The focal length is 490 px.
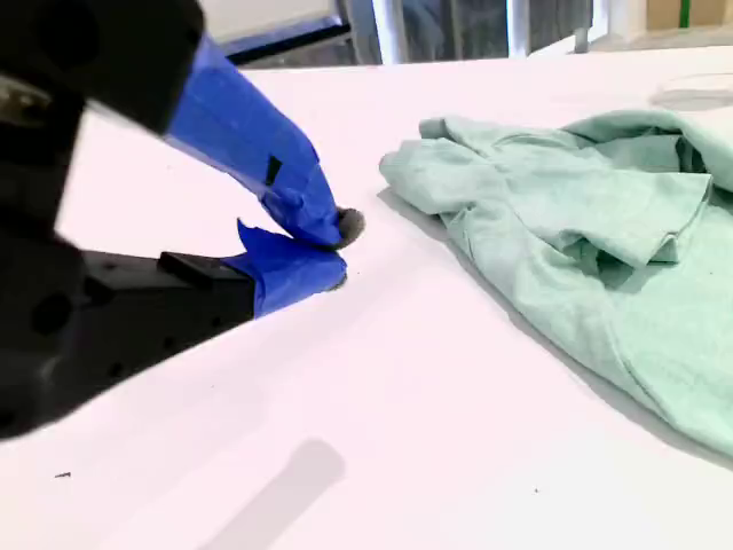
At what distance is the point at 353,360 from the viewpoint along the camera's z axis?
21.0 centimetres

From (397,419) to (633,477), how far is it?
76mm

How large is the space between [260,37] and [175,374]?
119.8 centimetres

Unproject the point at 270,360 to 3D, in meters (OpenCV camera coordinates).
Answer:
(-0.054, 0.046, 0.218)

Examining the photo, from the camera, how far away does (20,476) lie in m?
0.184

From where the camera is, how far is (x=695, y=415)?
0.523 ft

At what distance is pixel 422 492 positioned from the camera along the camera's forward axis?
155mm

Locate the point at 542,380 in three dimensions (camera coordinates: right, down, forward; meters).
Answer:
(0.056, 0.047, 0.184)

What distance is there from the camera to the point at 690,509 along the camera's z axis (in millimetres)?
139

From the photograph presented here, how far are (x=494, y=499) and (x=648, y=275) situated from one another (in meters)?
0.131

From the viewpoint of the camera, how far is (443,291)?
0.241m

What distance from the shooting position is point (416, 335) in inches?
8.58

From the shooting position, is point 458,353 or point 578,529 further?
point 458,353

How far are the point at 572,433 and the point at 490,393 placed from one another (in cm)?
3.1

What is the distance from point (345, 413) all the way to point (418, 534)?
0.054 m

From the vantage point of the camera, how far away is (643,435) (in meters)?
0.160

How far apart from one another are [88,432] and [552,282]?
0.656 feet

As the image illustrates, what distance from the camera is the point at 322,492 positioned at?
160 millimetres

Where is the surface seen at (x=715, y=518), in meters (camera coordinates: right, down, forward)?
(0.087, 0.075, 0.136)

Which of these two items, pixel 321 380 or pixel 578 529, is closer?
pixel 578 529
